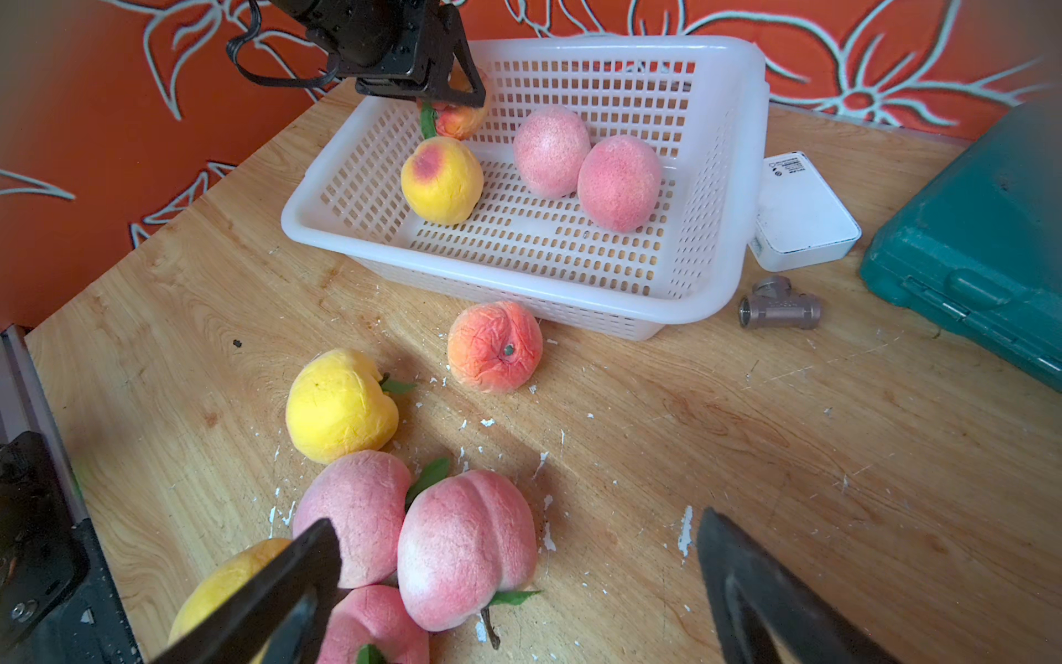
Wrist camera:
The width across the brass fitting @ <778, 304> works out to 0.037 metres.
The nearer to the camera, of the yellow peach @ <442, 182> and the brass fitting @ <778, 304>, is the brass fitting.
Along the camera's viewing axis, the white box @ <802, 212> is 0.313 metres out.
